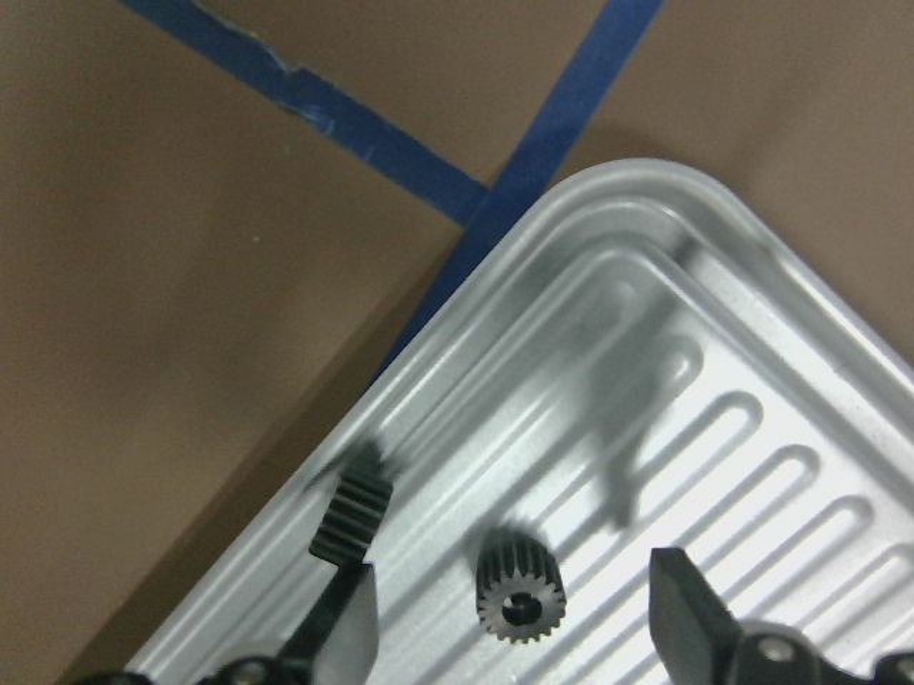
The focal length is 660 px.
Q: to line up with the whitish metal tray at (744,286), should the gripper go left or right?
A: right
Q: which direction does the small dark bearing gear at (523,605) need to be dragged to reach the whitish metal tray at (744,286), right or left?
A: right
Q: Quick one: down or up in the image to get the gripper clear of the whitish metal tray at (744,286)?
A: down
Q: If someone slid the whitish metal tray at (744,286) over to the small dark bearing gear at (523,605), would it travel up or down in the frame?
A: down
